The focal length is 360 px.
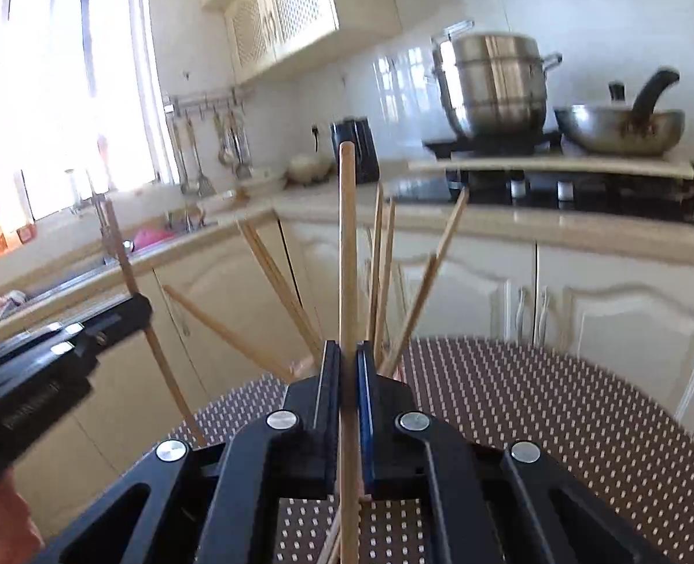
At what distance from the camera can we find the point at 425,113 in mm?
1234

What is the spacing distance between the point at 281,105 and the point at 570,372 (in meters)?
1.741

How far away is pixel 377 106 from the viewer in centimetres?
137.1

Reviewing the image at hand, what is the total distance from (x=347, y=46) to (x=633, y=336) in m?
1.320

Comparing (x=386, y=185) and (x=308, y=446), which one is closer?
(x=308, y=446)

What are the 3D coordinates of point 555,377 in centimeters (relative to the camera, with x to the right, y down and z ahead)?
(22.7, 10.7, 33.4)

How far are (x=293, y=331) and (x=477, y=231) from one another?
0.816 metres

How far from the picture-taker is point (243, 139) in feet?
5.114

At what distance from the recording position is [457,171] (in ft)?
2.715

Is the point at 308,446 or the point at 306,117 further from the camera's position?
the point at 306,117

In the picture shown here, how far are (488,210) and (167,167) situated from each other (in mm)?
1382

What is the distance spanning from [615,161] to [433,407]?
21.62 inches

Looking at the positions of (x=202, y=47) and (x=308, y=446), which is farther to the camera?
(x=202, y=47)

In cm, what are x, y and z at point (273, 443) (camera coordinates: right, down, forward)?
(-1.6, 3.6, 7.3)

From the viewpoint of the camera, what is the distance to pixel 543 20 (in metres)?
0.733

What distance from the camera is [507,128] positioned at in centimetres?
69.6

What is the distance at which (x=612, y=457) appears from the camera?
0.220 meters

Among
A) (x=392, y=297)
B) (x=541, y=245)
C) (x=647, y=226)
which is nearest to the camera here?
(x=647, y=226)

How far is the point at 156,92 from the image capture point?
1252mm

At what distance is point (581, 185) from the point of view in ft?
2.112

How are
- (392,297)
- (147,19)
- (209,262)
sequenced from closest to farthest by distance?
(392,297) → (209,262) → (147,19)

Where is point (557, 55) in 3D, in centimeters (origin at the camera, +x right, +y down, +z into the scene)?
(48.2, -50.9, 58.9)

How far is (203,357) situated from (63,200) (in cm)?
96.2
